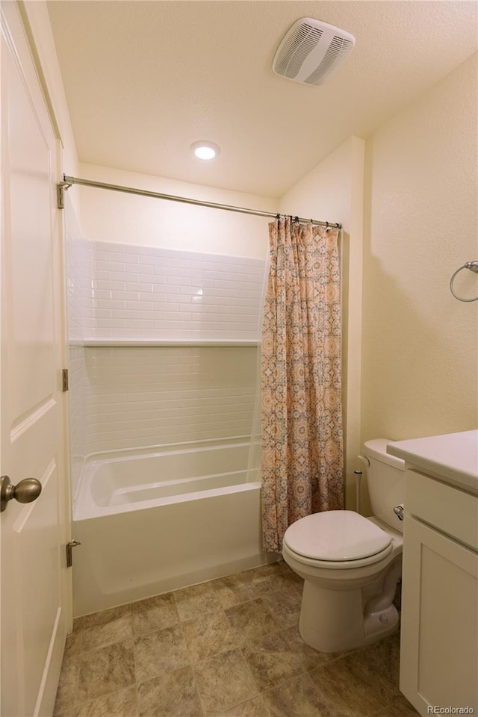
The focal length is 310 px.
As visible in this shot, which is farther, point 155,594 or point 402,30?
point 155,594

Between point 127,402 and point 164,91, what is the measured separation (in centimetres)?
184

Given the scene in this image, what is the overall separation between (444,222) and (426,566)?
1358 millimetres

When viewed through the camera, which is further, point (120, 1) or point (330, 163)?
point (330, 163)

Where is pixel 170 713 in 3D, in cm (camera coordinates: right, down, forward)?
(-23, 119, 104)

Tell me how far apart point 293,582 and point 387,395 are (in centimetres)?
111

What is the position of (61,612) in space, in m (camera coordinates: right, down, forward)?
(-0.69, 0.99, 1.21)

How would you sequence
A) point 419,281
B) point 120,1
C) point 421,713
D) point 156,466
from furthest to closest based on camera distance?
point 156,466, point 419,281, point 120,1, point 421,713

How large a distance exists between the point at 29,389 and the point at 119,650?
1198 mm

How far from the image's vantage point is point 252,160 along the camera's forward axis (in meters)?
2.04

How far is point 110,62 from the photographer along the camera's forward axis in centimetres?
132

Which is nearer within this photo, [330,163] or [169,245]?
[330,163]

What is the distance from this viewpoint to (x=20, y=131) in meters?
0.74

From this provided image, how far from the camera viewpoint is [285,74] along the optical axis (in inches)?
52.8

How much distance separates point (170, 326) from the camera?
2.40 m

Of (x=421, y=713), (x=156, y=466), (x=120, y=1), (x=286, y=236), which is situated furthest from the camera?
(x=156, y=466)

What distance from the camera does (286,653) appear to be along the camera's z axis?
4.09 ft

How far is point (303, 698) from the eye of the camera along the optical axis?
3.56 feet

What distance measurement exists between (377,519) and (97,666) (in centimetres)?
134

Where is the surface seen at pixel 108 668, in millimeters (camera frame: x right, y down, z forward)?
(-499, 1188, 1185)

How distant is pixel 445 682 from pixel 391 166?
2.07m

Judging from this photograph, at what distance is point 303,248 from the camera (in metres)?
1.80

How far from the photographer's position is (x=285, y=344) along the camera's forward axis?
1738mm
